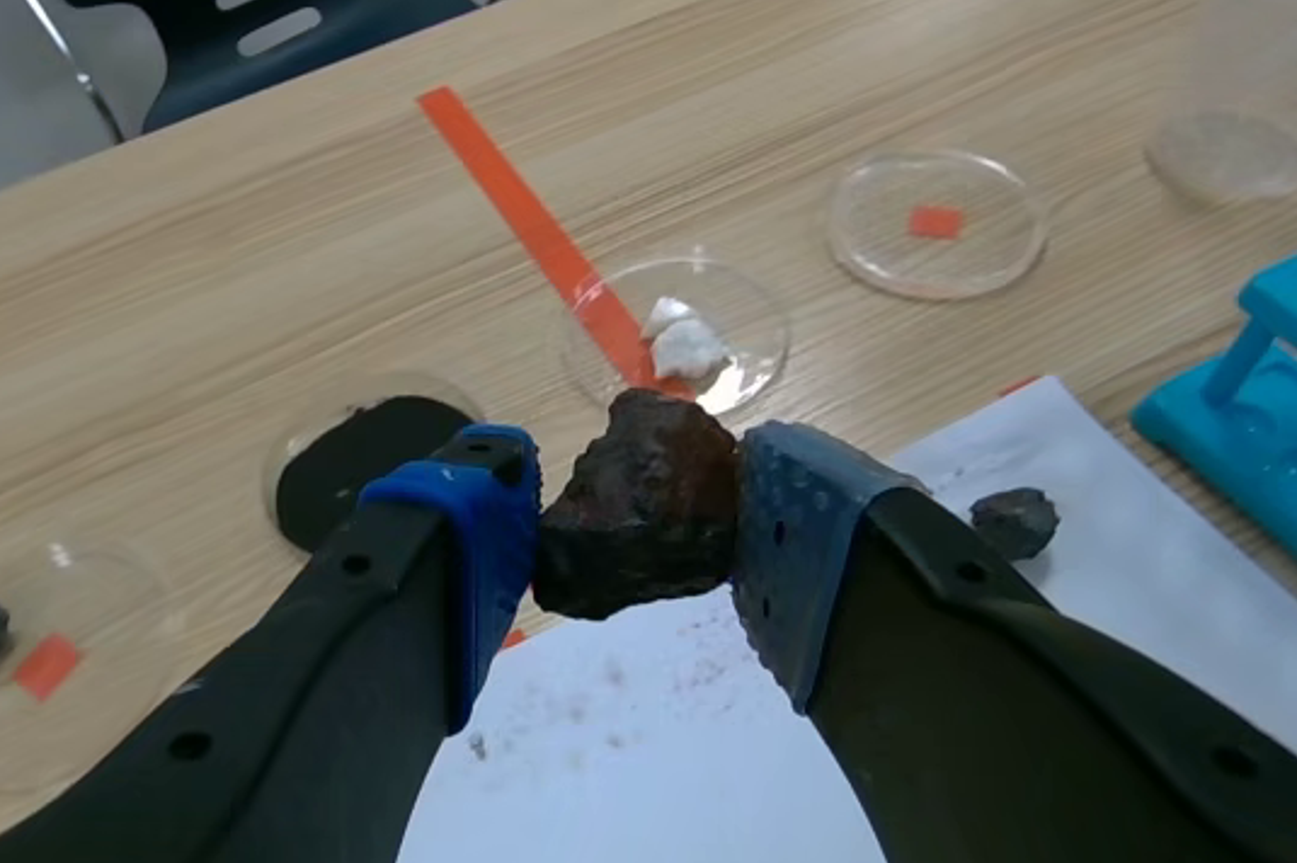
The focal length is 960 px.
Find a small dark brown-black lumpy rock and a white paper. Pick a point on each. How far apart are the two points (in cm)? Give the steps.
Small dark brown-black lumpy rock: at (641, 524), depth: about 14.2 cm
White paper: at (641, 852), depth: about 27.8 cm
Gap in the image plane: about 10.4 cm
Depth gap = 27.8 - 14.2 = 13.6 cm
Straight-line distance = sqrt(gap in the image plane^2 + depth gap^2) = sqrt(10.4^2 + 13.6^2) = 17.1 cm
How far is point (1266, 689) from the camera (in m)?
0.283
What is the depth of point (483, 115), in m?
0.507
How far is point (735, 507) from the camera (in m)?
0.149
